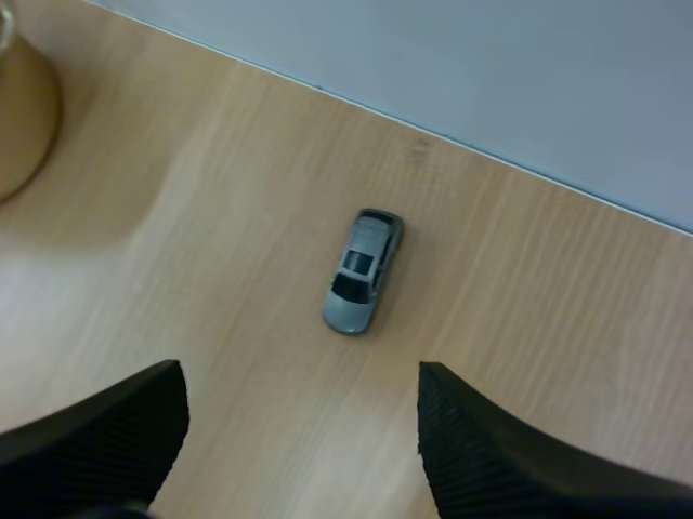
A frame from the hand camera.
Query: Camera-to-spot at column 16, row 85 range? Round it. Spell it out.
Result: Ten inches.
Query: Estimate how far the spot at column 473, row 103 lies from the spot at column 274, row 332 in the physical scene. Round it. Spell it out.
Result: Six inches.
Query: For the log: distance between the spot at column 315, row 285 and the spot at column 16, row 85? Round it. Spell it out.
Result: Eight inches.
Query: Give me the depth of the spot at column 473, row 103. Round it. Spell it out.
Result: Seven inches.
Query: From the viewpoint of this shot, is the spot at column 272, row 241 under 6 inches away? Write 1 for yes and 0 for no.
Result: 0
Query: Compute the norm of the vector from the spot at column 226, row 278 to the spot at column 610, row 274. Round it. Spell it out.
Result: Eight inches.
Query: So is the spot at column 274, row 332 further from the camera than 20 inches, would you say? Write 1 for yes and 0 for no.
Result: 0
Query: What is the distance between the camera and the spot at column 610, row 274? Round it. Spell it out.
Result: Eight inches.
